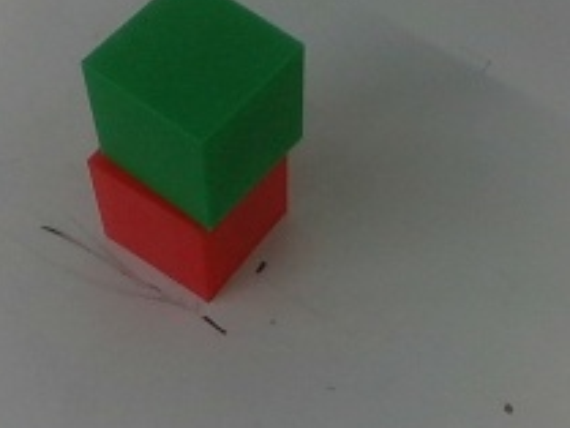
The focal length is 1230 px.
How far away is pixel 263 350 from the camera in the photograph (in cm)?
43.6

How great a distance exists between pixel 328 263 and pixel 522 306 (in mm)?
72

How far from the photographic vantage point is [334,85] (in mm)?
504

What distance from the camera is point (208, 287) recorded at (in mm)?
439

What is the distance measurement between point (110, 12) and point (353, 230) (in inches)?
5.99

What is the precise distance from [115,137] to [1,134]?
0.110 meters

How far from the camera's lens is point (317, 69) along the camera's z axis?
50.9cm

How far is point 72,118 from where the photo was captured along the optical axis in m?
0.496

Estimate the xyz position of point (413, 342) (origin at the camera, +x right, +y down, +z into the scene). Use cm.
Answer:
(4.6, 4.6, 43.7)

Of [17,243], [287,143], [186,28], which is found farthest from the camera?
[17,243]

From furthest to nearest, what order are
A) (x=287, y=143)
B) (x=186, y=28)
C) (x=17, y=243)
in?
1. (x=17, y=243)
2. (x=287, y=143)
3. (x=186, y=28)

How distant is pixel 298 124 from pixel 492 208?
0.098 meters

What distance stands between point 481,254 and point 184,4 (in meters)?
0.150

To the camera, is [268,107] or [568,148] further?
[568,148]

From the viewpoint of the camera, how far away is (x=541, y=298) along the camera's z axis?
44.7 cm

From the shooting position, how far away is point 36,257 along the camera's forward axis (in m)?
0.459

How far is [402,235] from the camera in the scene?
0.462m

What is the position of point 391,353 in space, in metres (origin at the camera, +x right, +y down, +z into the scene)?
(0.038, 0.049, 0.435)

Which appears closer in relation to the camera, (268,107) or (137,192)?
(268,107)

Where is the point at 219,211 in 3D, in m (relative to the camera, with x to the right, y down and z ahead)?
(-0.021, -0.001, 0.400)

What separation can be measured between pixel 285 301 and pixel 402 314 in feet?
0.140

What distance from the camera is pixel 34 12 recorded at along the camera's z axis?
53.0 cm

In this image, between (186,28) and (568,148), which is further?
(568,148)
